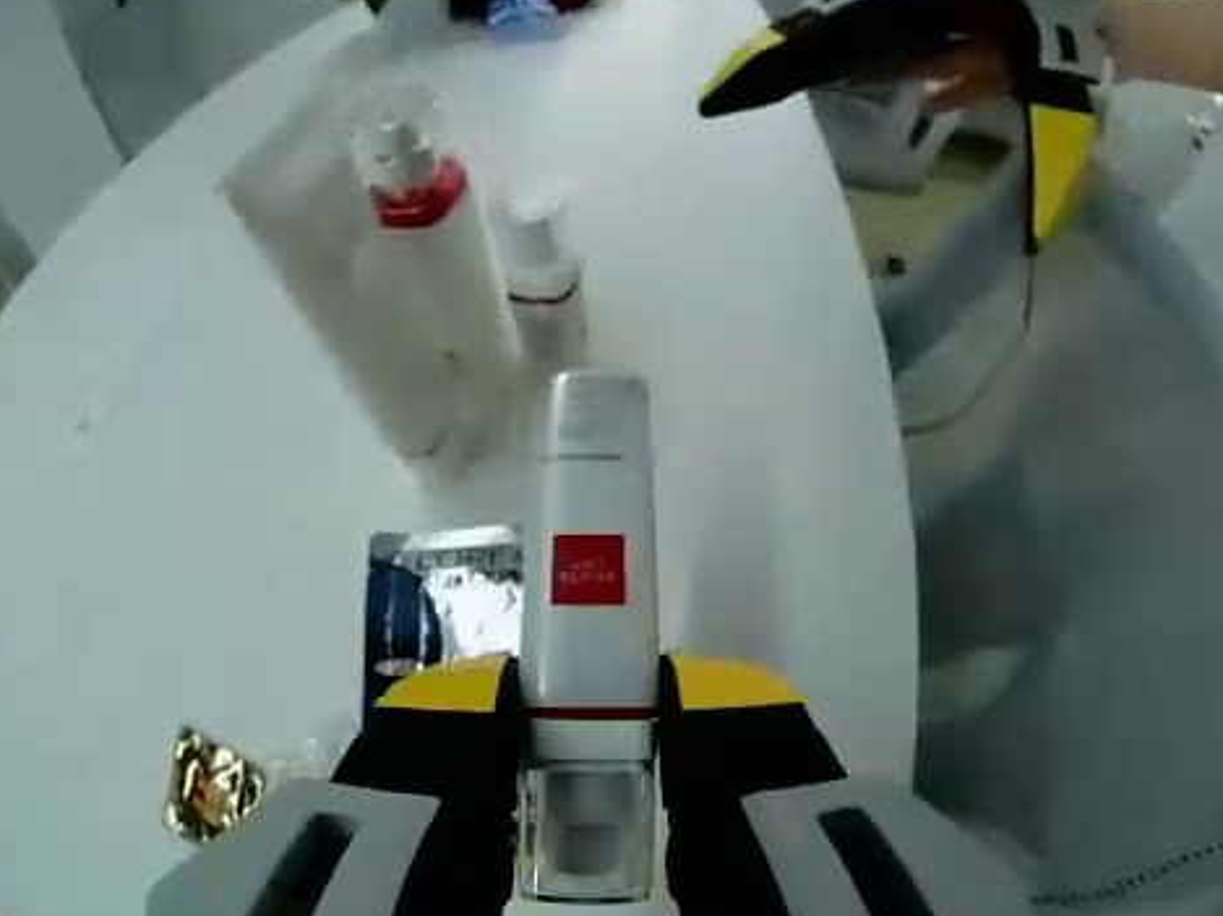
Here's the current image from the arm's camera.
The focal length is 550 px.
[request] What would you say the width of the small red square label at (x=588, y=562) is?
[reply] 15 millimetres.
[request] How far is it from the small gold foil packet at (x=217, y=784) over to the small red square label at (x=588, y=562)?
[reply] 246 millimetres.
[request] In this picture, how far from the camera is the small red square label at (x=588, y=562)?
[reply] 113 millimetres.
